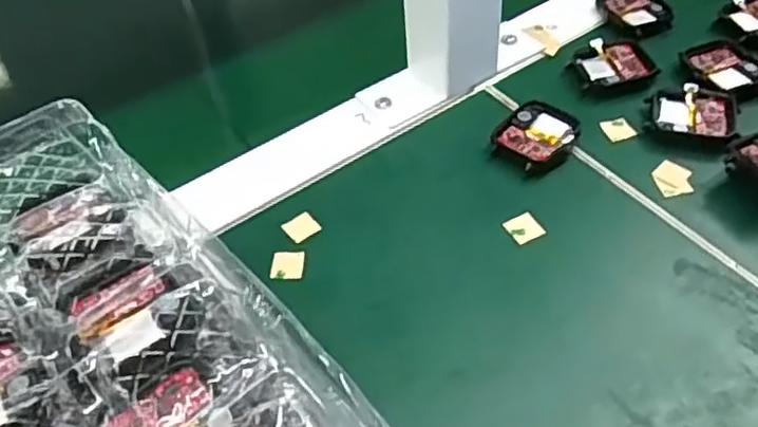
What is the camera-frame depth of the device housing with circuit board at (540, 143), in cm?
37.3
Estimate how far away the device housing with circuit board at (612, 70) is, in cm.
41.0
